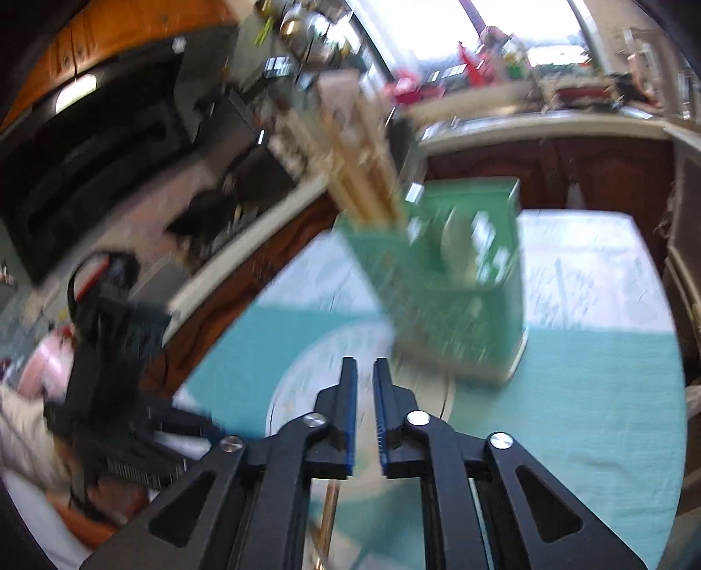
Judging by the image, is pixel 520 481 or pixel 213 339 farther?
pixel 213 339

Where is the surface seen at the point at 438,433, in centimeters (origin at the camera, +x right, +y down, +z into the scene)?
(2.4, 3.8, 6.7)

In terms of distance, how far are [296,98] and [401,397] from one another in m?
1.771

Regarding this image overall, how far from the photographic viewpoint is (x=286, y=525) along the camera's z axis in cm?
3.9

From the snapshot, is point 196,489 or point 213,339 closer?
point 196,489

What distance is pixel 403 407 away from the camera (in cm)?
8.4

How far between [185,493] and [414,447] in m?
0.064

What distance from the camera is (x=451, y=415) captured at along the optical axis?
0.212 meters

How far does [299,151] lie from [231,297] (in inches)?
43.76

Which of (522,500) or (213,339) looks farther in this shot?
(213,339)

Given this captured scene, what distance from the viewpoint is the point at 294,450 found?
0.203 ft

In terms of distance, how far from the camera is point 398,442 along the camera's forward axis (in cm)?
7.0

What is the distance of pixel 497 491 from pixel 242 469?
0.066m

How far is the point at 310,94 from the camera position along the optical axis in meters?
1.225

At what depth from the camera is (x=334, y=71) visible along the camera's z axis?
1.196m

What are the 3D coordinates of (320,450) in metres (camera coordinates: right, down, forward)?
(-0.010, 0.043, 0.067)

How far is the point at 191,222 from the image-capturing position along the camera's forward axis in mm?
976

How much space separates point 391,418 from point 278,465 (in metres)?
0.037

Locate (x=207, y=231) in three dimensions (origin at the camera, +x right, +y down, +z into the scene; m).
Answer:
(-0.659, -0.302, 1.028)

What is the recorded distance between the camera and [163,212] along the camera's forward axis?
127.9 cm

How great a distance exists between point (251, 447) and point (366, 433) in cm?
18.2
